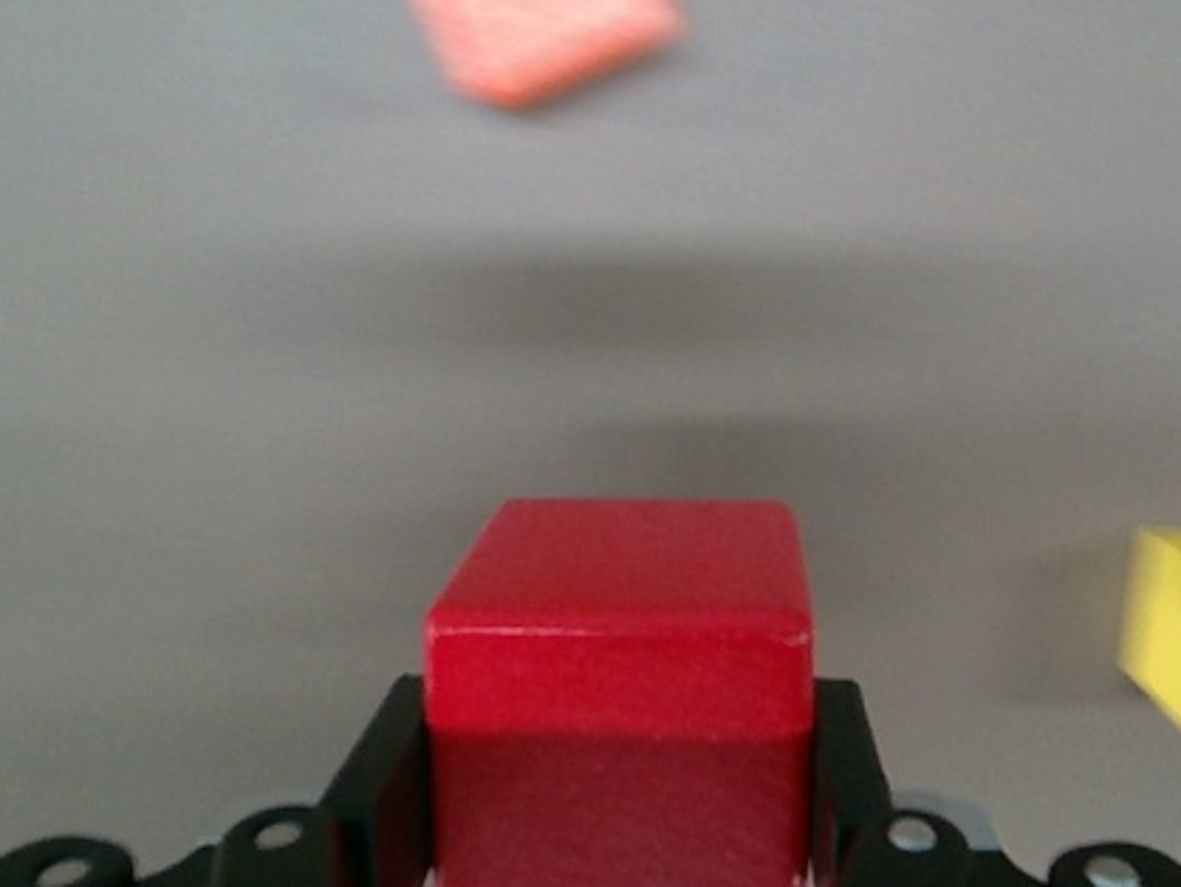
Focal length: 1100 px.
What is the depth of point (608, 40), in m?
0.257
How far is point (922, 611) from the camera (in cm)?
34.5
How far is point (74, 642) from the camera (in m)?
0.323
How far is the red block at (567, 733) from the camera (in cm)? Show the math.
True size ≈ 4.9 cm
Opposite edges: (430, 733), (812, 733)
Size in pixels = 812 - 430 = 382 px
Distance = focal length · true size / size in pixels = 1100 · 4.9 / 382 = 14.1 cm
